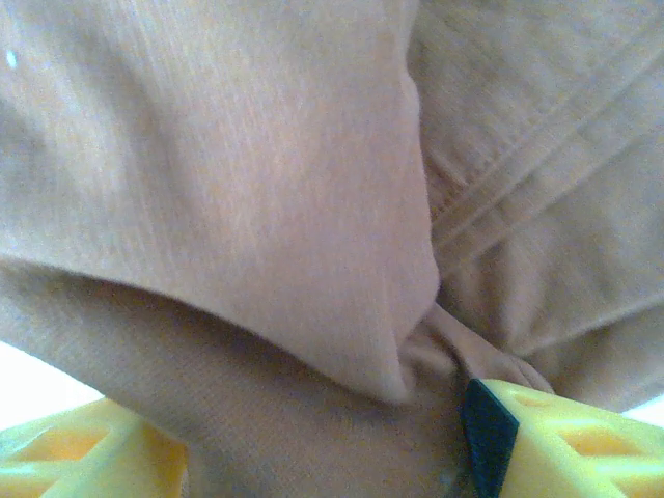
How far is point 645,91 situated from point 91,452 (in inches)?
5.09

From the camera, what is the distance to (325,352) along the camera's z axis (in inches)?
2.98

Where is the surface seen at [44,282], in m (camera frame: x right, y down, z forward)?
(-0.047, 0.005, 0.066)

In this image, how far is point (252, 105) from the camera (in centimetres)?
6.8

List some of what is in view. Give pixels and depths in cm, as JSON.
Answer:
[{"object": "pants", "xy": [228, 156], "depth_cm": 6.8}]

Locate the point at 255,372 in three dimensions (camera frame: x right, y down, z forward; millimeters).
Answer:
(-14, 22, 74)

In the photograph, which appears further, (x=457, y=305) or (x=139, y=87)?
(x=457, y=305)

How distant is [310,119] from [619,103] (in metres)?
0.07

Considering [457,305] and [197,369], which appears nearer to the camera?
[197,369]

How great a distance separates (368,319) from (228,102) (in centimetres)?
4.5

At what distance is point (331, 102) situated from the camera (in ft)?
0.23

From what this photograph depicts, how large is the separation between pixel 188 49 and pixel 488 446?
9.4 centimetres

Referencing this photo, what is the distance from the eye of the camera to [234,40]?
6.8 cm

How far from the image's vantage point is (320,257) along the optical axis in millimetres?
73

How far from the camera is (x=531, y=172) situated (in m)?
0.09

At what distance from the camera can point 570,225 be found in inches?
3.83

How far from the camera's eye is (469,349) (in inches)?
3.77
